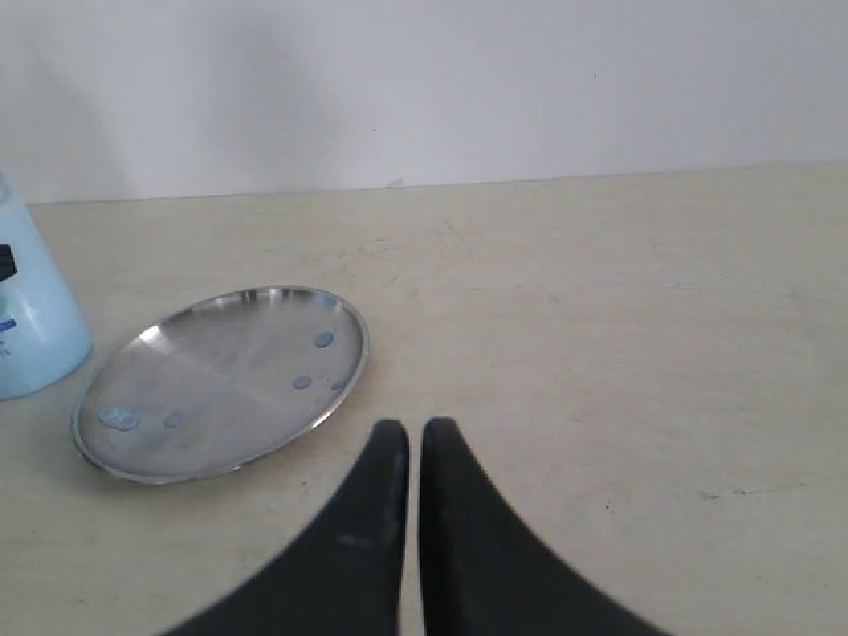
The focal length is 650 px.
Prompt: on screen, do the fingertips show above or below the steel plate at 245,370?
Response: Below

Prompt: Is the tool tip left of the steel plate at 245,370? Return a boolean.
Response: False

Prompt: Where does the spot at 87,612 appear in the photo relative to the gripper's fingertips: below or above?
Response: Below

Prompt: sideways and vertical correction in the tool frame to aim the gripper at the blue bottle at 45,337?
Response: 0.266m left, then 0.125m down

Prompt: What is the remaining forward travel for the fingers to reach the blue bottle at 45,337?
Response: 0.334m

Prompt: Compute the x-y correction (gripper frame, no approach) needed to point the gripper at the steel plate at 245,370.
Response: 0.123m left, then 0.147m down

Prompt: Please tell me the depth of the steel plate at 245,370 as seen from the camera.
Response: 0.472m

